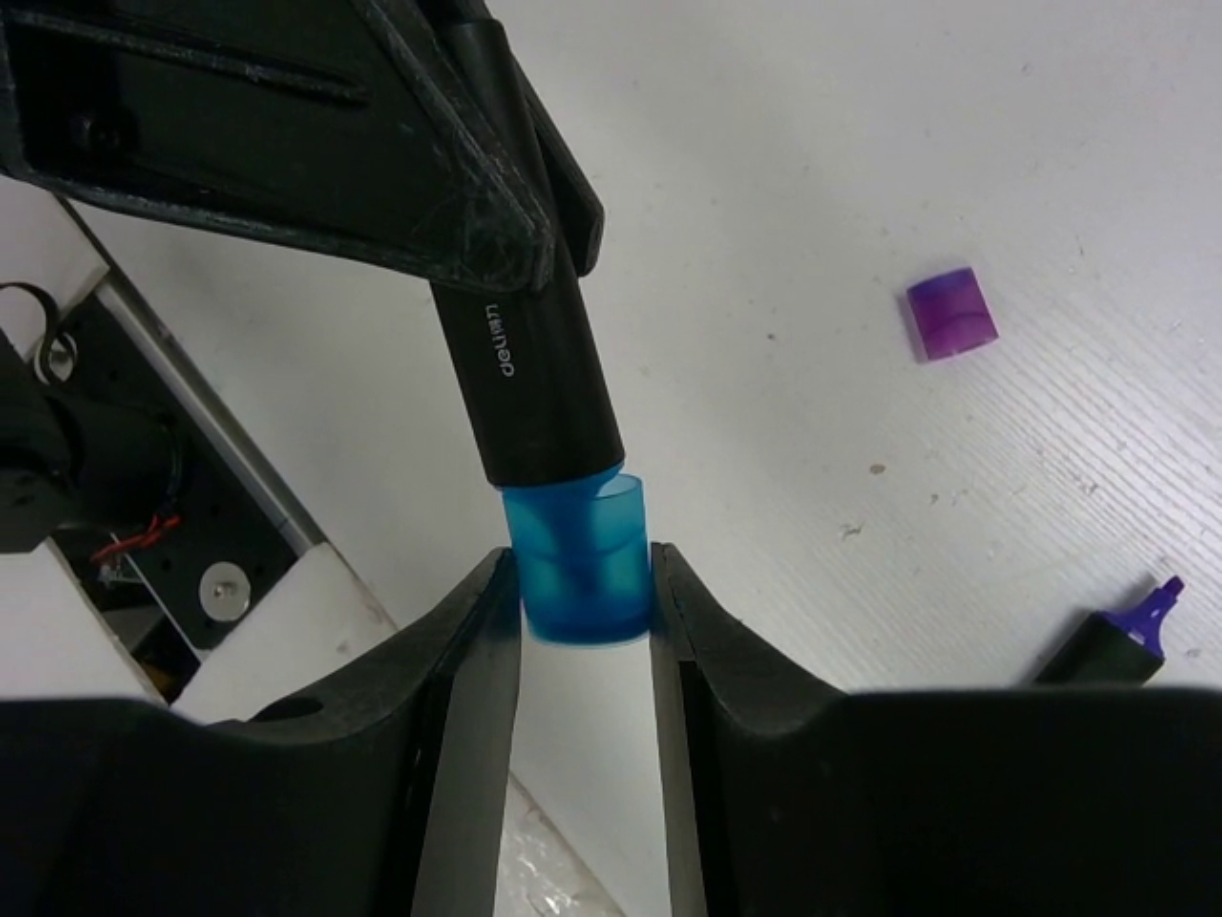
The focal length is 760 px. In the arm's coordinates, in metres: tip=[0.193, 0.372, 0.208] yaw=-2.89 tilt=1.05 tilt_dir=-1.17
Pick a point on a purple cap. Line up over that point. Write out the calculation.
Purple cap: at (951, 316)
Where the gripper would land: (588, 561)
Offset right in the image ~ 0.099 m
Offset up in the image ~ 0.096 m
Image right, in the arm's axes = (cos(yaw), sin(yaw)) = (cos(-2.89), sin(-2.89)) = (-0.969, -0.249)
Image up, in the arm's axes = (-sin(yaw), cos(yaw)) = (0.249, -0.969)
Move = offset right * image right + offset up * image up = 0.099 * (-0.969, -0.249) + 0.096 * (0.249, -0.969) = (-0.072, -0.118) m
New position = tip + move = (0.193, 0.372) + (-0.072, -0.118) = (0.121, 0.254) m
Length of the move = sqrt((-0.072)**2 + (-0.118)**2) = 0.138 m
Lined up to begin with (within 0.02 m)? 0.138 >= 0.02, so no
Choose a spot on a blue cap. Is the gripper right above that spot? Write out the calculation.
Blue cap: at (579, 539)
Where the gripper would land: (588, 561)
Offset right in the image ~ 0.004 m
Offset up in the image ~ 0.003 m
Image right, in the arm's axes = (cos(yaw), sin(yaw)) = (cos(-2.89), sin(-2.89)) = (-0.969, -0.249)
Image up, in the arm's axes = (-sin(yaw), cos(yaw)) = (0.249, -0.969)
Move = offset right * image right + offset up * image up = 0.004 * (-0.969, -0.249) + 0.003 * (0.249, -0.969) = (-0.003, -0.004) m
New position = tip + move = (0.193, 0.372) + (-0.003, -0.004) = (0.190, 0.368) m
Length of the move = sqrt((-0.003)**2 + (-0.004)**2) = 0.005 m
Lined up (within 0.02 m)? 0.005 < 0.02, so yes
